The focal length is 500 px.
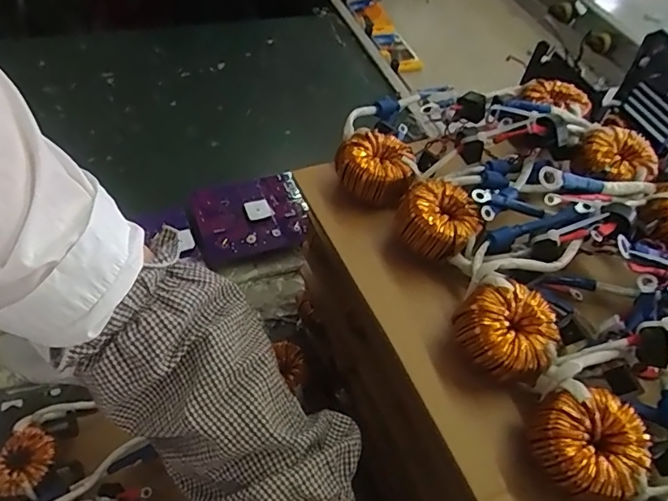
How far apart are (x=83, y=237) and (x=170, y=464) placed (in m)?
0.175

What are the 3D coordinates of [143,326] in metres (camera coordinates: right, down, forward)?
(-0.112, 0.045, 0.290)

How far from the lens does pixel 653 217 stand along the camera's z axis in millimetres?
397

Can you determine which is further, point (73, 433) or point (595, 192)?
point (73, 433)

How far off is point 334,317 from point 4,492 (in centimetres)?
31.5

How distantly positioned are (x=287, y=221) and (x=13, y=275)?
0.443 m

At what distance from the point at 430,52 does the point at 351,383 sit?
120.7cm

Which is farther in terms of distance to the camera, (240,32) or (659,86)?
(240,32)

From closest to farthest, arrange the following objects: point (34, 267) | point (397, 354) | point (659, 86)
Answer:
point (34, 267) → point (397, 354) → point (659, 86)

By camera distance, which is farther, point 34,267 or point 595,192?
point 595,192

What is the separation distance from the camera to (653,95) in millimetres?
841

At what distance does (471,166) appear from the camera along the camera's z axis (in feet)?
1.384

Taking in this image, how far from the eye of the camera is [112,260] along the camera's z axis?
0.271m

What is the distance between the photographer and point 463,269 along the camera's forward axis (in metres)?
0.370

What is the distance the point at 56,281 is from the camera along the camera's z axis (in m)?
0.253

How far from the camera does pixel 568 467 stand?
0.892 ft

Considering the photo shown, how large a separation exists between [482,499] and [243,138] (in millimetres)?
676

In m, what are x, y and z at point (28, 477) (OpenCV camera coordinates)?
(-0.253, 0.188, 0.399)

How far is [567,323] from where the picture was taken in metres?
0.341

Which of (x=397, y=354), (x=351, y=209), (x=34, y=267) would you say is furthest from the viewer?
(x=351, y=209)

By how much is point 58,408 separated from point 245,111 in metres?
0.567

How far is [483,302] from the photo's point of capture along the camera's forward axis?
31.6cm

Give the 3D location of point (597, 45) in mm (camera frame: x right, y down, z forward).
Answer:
(634, -492, 1261)
